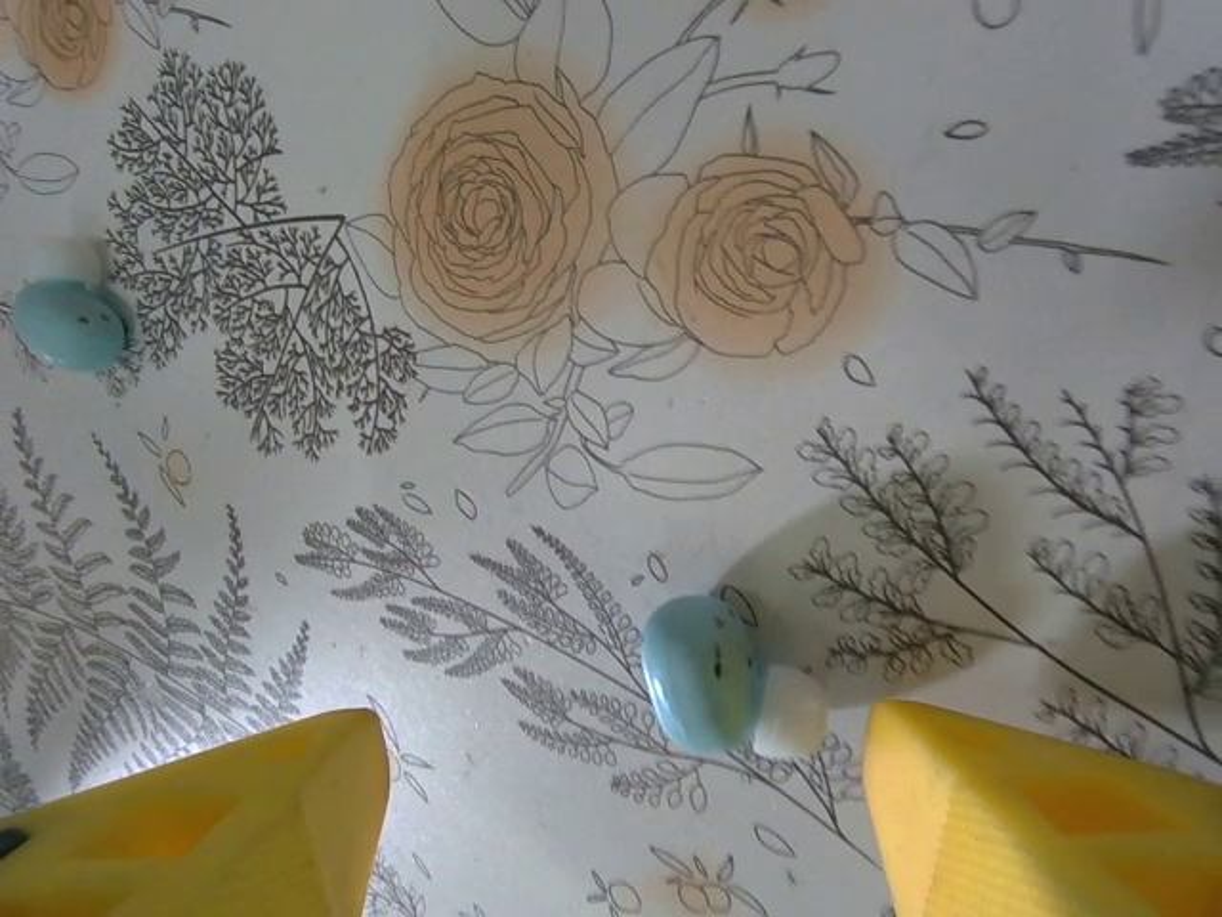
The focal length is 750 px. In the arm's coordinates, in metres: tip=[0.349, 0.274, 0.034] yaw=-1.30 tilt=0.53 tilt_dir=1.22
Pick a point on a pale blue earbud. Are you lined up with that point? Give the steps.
Pale blue earbud: at (711, 673)
Going straight down, the gripper lands at: (651, 712)
Offset right in the image ≈ 0.008 m
Offset up in the image ≈ 0.007 m
Image right, in the arm's axes = (cos(yaw), sin(yaw)) = (cos(-1.30), sin(-1.30)) = (0.267, -0.964)
Image up, in the arm's axes = (-sin(yaw), cos(yaw)) = (0.964, 0.267)
Move = offset right × image right + offset up × image up = 0.008 × (0.267, -0.964) + 0.007 × (0.964, 0.267) = (0.009, -0.006) m
Target = tip + move = (0.349, 0.274) + (0.009, -0.006) = (0.358, 0.268) m
Distance to move = √(0.009² + (-0.006)²) = 0.011 m
Lined up (within 0.02 m)? 0.011 < 0.02, so yes
